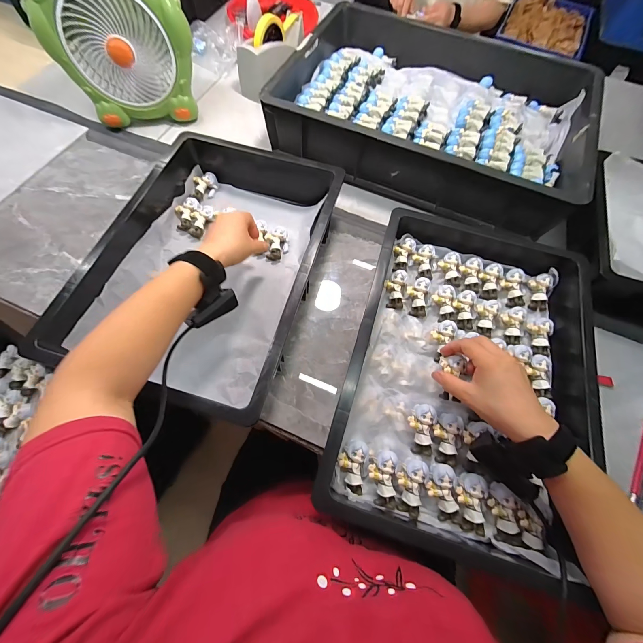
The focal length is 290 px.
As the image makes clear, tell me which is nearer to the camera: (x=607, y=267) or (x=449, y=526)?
(x=449, y=526)

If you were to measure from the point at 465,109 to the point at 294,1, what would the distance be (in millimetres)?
619

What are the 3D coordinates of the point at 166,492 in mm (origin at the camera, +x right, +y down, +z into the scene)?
(-274, 303, 517)

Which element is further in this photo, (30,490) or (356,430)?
(356,430)

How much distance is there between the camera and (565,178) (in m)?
0.522

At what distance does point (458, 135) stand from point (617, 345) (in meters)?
0.455

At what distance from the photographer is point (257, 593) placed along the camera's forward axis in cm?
21.2

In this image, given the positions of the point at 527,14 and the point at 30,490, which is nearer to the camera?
the point at 30,490

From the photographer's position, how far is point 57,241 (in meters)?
0.522

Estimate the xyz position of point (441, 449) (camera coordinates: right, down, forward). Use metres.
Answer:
(0.152, 0.162, 0.372)

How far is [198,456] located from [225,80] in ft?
2.821

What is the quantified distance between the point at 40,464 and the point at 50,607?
92 mm

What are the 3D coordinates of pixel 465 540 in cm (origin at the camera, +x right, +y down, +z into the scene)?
(16.5, 25.1, 33.6)

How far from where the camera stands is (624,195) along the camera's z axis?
51.6 cm

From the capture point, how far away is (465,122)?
0.584 meters

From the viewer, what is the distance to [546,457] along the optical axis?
0.277m

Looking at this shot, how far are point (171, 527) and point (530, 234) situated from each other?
823 mm

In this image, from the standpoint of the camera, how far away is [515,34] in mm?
1326

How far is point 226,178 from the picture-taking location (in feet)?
1.989

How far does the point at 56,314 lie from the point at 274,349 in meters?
0.283

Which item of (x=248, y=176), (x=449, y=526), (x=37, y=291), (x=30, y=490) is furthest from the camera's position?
(x=248, y=176)

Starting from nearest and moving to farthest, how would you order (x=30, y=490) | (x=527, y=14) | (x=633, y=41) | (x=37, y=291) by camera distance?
(x=30, y=490) < (x=37, y=291) < (x=633, y=41) < (x=527, y=14)

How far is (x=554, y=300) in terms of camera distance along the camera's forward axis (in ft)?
1.507
